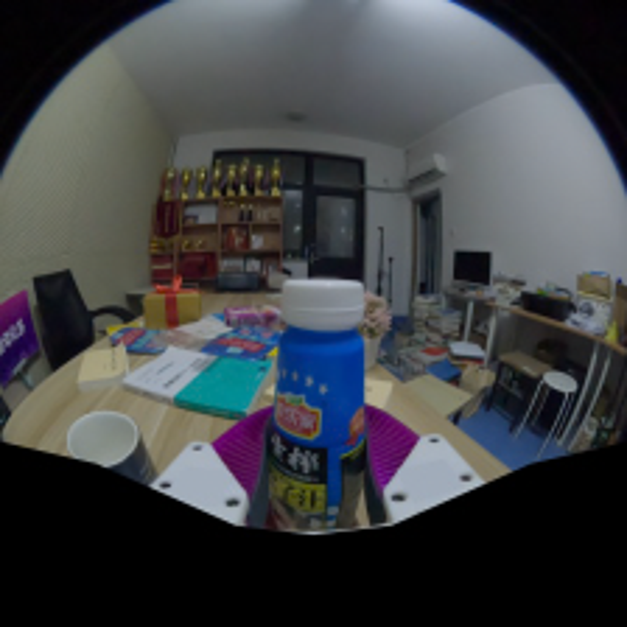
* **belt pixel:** no belt visible
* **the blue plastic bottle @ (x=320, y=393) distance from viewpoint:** 0.100 m
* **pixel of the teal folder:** (x=225, y=382)
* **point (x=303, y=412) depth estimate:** 0.100 m
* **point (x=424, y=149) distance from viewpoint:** 2.852 m
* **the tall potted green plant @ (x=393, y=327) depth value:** not found
